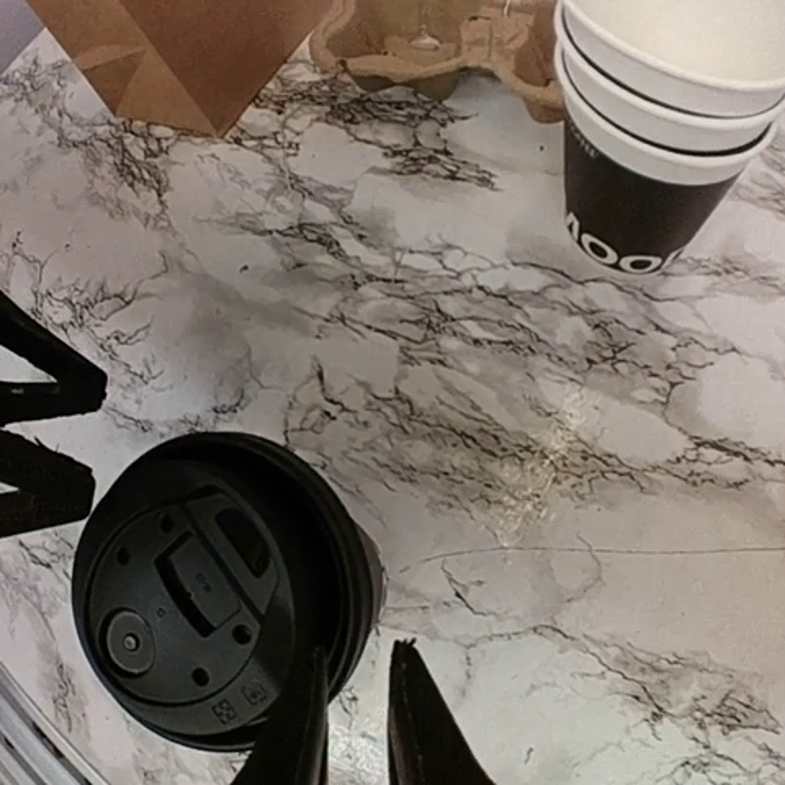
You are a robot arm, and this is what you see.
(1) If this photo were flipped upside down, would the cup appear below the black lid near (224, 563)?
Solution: Yes
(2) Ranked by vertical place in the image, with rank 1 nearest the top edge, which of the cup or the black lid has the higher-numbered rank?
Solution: The black lid
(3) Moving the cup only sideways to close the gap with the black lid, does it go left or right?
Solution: Left
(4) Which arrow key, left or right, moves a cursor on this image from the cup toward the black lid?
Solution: Left
